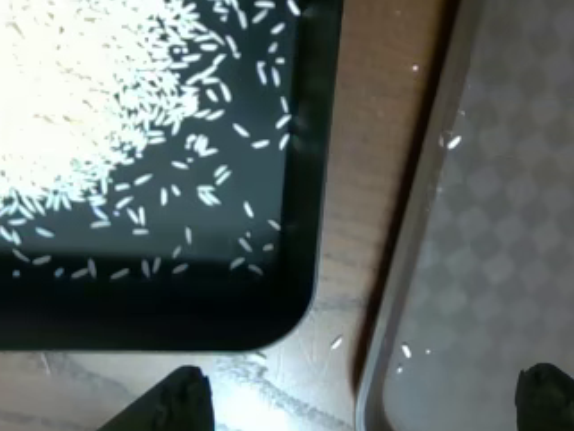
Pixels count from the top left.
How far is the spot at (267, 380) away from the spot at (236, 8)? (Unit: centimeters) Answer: My estimate is 14.9 cm.
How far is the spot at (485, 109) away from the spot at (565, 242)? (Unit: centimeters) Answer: My estimate is 7.1 cm.
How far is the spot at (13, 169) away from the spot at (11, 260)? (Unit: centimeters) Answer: My estimate is 3.4 cm.
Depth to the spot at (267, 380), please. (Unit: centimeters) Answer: Somewhere near 25.0 cm.
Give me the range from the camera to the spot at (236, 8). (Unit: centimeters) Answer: Depth: 20.8 cm.
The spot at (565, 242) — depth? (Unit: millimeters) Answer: Roughly 242 mm from the viewpoint.
